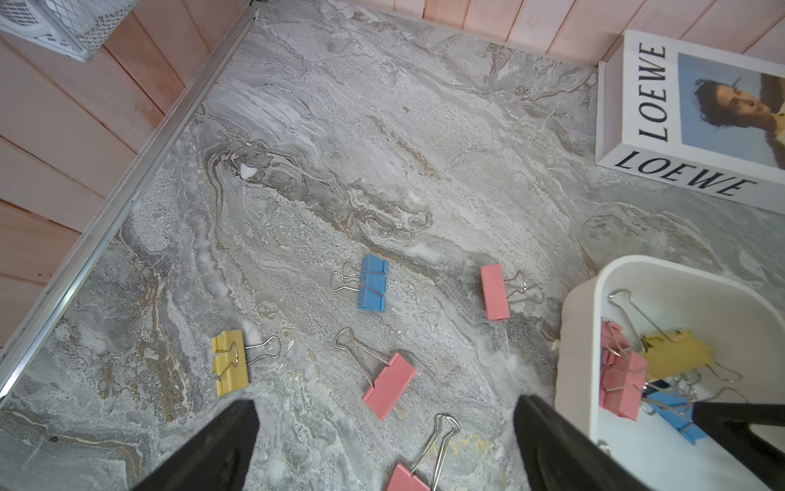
What's the remaining forward stroke to the outer pink clip @ column 385, row 391? Use a full sentence. For the fingertips to be even with the outer pink clip @ column 385, row 391, the arm must advance 4.1 in.
In which lateral direction, left or right, does the blue clip @ column 374, row 266 sit relative to the gripper? Use a full sentence. Aligning the TCP with the blue clip @ column 374, row 266 requires a shift to the left.
What's the z-distance of the yellow binder clip @ column 230, row 367 from the camera? Use a full sentence. Looking through the camera, the yellow binder clip @ column 230, row 367 is about 9.6 in away.
What depth does the camera see the blue clip @ column 374, row 266 at? Use a full sentence. The blue clip @ column 374, row 266 is at a depth of 11.0 in.
How far should the hand move laterally to line up with the yellow binder clip @ column 230, row 367? Use a full sentence. Measured left/right from the fingertips, the yellow binder clip @ column 230, row 367 sits 5.4 in to the left.
Follow the gripper's pointing line: does it get within 2 in of the outer pink clip @ column 385, row 391? No
